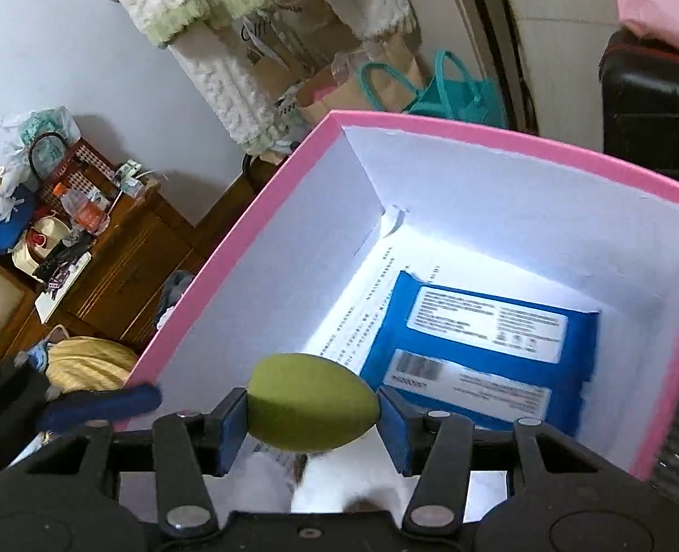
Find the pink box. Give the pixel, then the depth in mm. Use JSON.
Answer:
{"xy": [510, 151], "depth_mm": 175}

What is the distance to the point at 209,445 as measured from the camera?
9.4 centimetres

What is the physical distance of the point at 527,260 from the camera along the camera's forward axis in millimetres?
236

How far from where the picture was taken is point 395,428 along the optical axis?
112mm

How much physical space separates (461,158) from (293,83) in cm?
121.2

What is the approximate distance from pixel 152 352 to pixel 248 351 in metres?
0.07

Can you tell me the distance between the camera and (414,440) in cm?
9.9

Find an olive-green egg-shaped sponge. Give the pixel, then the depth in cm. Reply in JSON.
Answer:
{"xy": [313, 401], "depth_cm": 13.3}

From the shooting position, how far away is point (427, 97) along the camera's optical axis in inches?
36.66

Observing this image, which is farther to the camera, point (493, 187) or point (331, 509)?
point (493, 187)

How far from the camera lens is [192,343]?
21.0cm

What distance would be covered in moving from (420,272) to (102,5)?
1.33m

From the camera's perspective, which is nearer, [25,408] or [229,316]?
[25,408]

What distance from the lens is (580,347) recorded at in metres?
0.20

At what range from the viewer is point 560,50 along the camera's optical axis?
70.2 centimetres

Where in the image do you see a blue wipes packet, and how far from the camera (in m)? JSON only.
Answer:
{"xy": [482, 347], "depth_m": 0.218}

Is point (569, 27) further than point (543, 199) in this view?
Yes

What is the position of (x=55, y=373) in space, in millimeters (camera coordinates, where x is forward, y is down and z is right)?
(829, 233, -703)

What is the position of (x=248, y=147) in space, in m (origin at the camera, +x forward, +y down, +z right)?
(0.900, -0.297, -0.204)

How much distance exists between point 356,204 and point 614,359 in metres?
0.19
